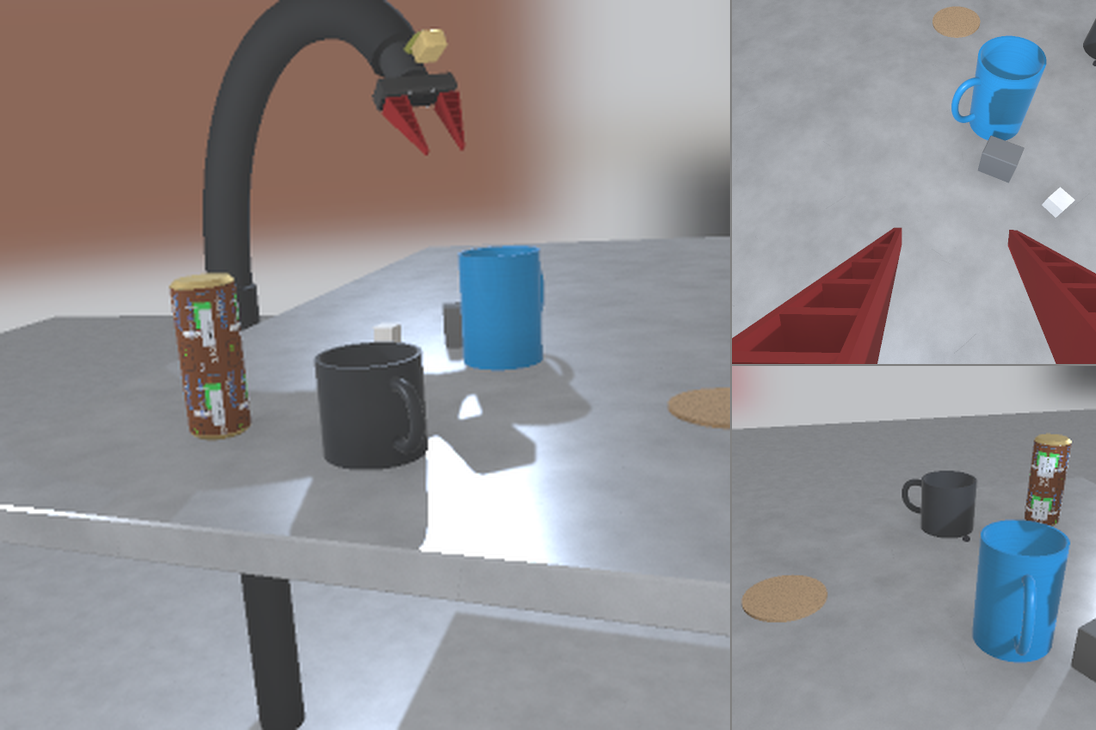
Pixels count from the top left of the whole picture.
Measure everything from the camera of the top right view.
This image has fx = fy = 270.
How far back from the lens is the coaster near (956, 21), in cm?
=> 53.7 centimetres.
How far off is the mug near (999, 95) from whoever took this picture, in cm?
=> 32.3 centimetres.
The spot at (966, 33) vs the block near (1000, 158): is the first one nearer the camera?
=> No.
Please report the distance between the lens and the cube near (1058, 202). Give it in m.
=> 0.323 metres.
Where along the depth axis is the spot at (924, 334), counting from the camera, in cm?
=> 29.3 centimetres.
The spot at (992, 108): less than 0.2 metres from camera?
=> No.
